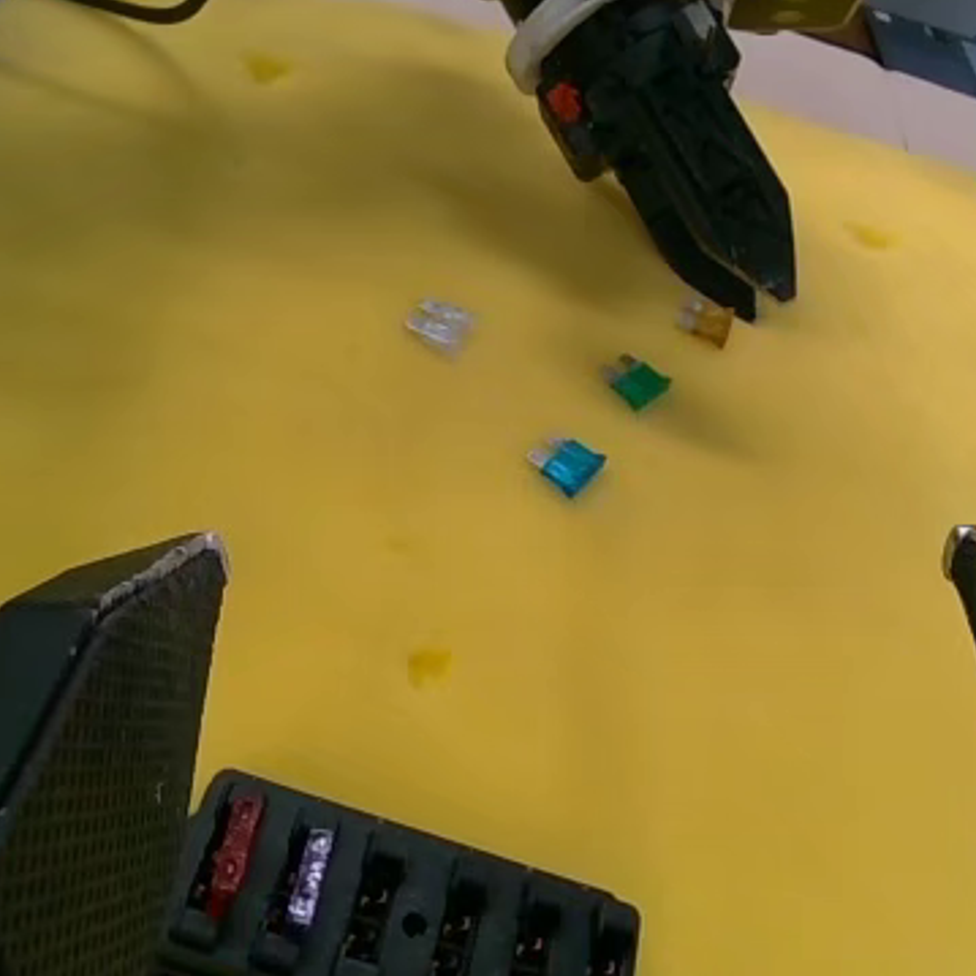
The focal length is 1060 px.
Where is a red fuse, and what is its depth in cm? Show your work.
Position in the image: (232, 855)
Opposite edges: (207, 911), (256, 796)
Span in pixels = √((256 − 207)² + (911 − 796)²) = 125 px
Physical span ≈ 2.1 cm
Distance = focal length × physical span ÷ span in pixels = 1060 × 2.1 ÷ 125 = 17.8 cm
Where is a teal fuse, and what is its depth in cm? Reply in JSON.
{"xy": [569, 466], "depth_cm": 30.4}
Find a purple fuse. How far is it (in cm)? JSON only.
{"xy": [316, 855], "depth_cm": 19.5}
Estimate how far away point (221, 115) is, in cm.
36.2
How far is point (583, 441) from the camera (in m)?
0.315
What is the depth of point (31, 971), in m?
0.061
